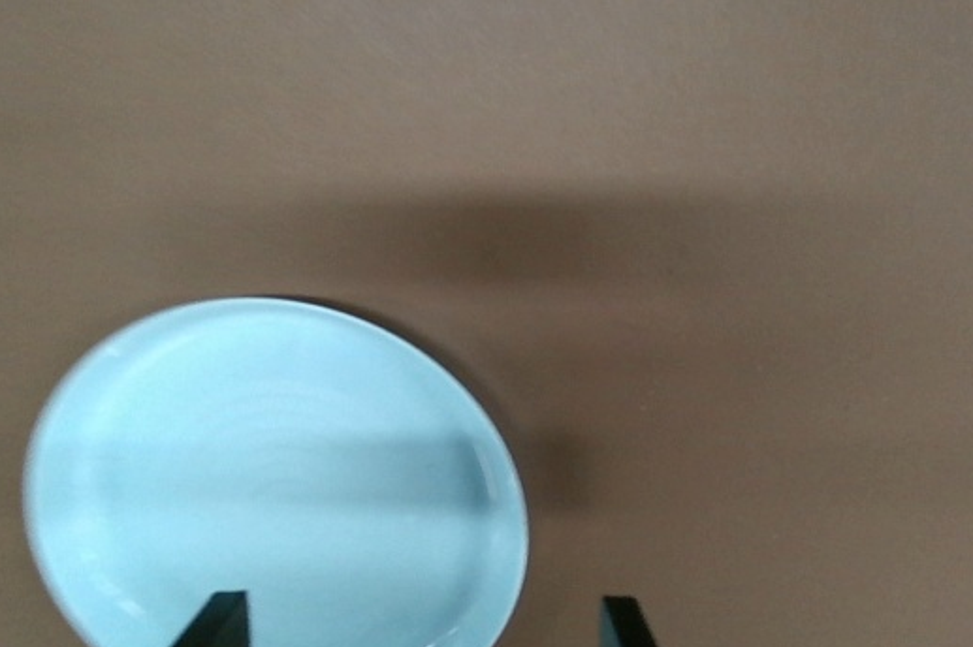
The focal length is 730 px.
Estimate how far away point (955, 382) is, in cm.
25.8
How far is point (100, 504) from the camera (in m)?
0.281
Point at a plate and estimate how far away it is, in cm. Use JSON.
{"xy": [268, 446], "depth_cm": 27.2}
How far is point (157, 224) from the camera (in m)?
0.250
